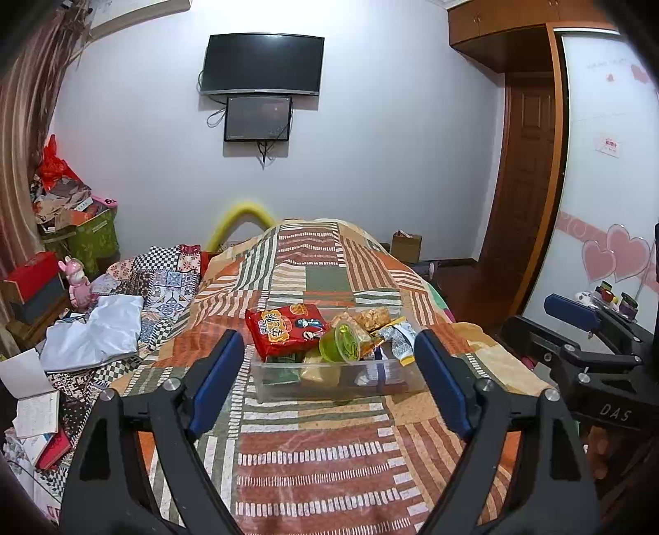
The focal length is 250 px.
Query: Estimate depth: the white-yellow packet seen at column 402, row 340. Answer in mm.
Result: I'd say 320 millimetres.
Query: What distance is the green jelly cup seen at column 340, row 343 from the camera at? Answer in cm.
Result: About 30.7 centimetres from the camera.
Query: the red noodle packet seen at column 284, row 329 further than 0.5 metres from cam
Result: No
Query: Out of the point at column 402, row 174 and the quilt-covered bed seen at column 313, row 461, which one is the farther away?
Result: The point at column 402, row 174 is further away.
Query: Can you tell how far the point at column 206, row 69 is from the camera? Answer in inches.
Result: I'd say 40.1 inches.
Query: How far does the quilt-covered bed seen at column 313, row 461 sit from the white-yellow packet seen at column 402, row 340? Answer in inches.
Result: About 7.7 inches apart.
